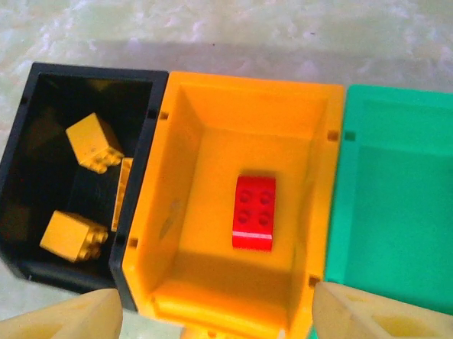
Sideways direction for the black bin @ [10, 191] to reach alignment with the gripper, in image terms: right.
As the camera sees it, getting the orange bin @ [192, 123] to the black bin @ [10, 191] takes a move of 14.2 cm left, 5.6 cm down and 1.7 cm back.
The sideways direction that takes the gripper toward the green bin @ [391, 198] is right.
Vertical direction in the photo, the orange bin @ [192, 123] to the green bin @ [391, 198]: down.
